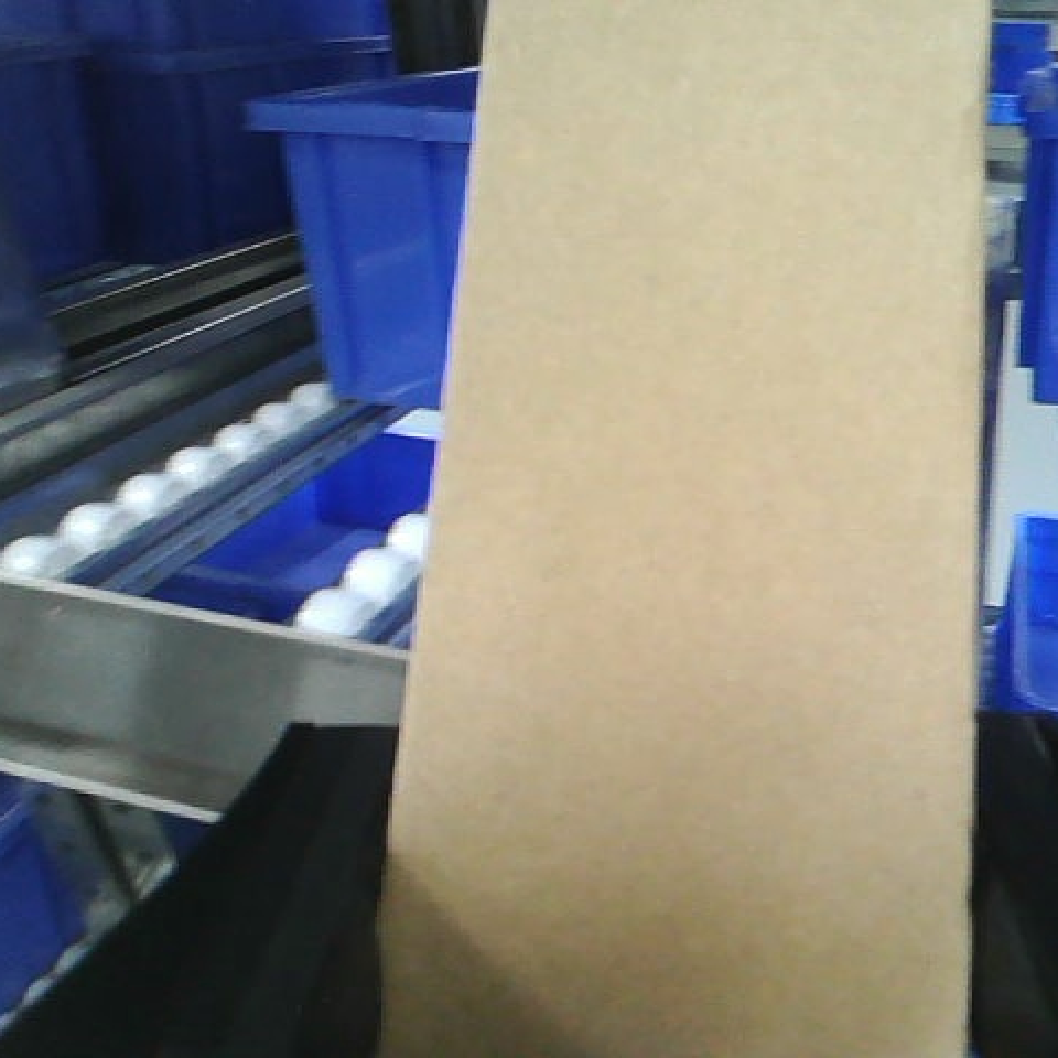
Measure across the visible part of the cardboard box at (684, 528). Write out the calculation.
Actual size ~ 4.8 cm
Edges: (435, 523), (977, 535)
Apparent size = sqrt((977 - 435)**2 + (535 - 523)**2) = 542 px
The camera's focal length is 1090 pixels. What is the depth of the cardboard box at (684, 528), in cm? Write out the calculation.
Distance = focal length * actual size / apparent size = 1090 * 4.8 / 542 = 9.7 cm
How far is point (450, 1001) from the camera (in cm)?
9.4
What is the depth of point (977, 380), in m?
0.097
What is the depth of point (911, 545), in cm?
9.5
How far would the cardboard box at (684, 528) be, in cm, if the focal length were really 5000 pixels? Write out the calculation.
Distance = focal length * actual size / apparent size = 5000 * 4.8 / 542 = 44.3 cm
